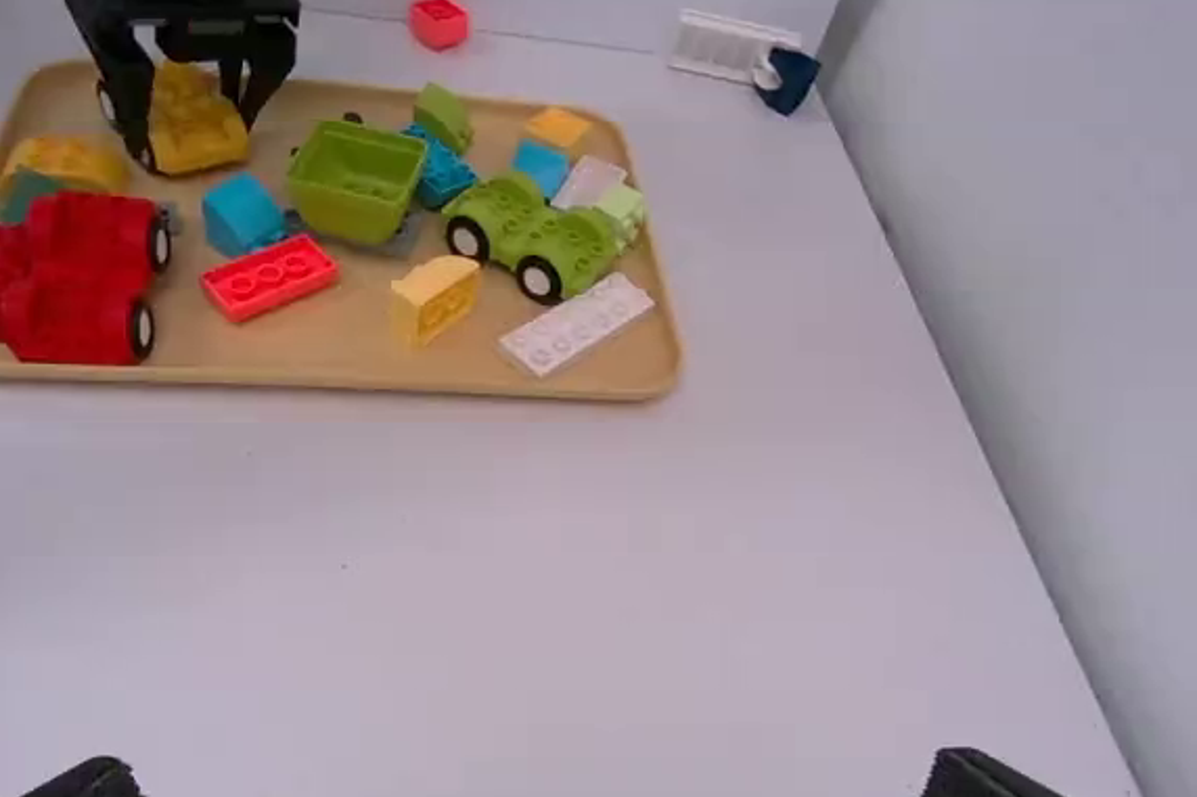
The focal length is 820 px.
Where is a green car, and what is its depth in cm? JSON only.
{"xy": [534, 235], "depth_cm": 46.6}
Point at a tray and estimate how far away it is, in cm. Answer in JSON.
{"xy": [310, 350], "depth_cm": 42.0}
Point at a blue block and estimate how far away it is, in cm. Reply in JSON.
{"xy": [243, 210], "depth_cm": 43.3}
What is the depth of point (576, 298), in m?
0.46
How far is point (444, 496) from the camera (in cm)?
38.6
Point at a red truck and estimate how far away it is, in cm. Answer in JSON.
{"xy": [65, 260], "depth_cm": 38.8}
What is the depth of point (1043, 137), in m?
0.47
